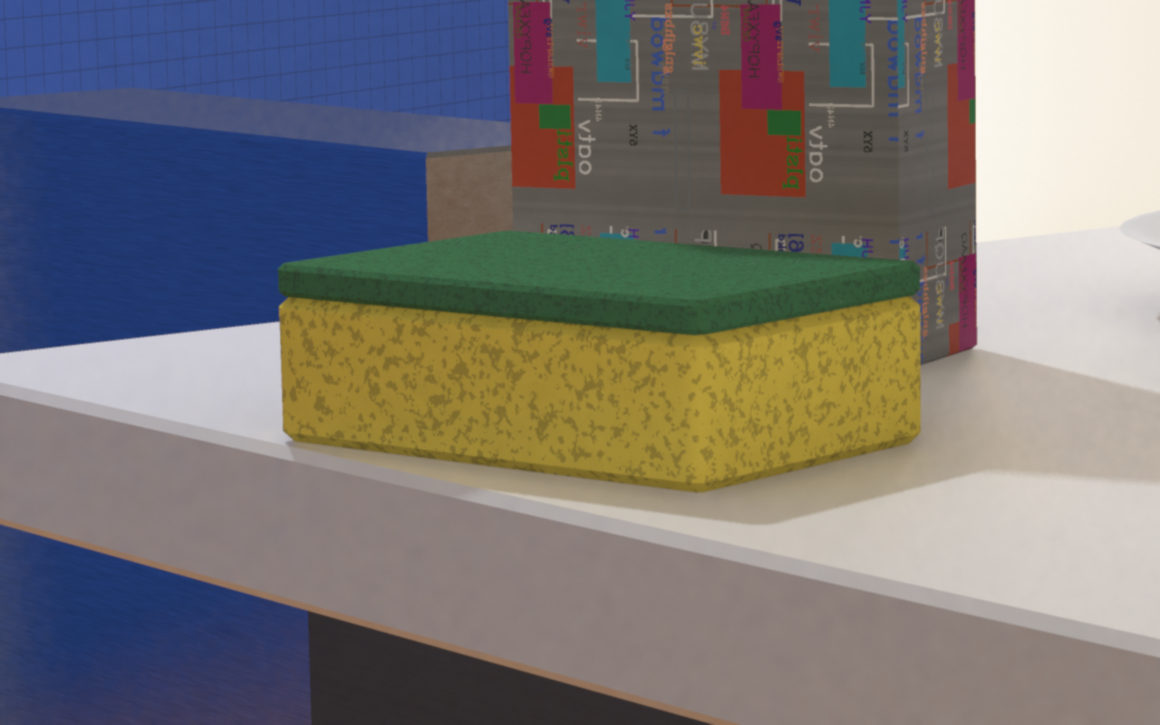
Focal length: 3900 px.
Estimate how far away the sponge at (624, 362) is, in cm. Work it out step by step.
Physical span ≈ 11.7 cm
Edges: (280, 337), (920, 385)
Span in the image = √((920 - 280)² + (385 - 337)²) = 642 px
Distance from the camera = focal length · physical span / span in the image = 3900 · 11.7 / 642 = 71.1 cm
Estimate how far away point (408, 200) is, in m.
2.983
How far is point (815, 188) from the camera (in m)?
0.793
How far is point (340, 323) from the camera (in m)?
0.706
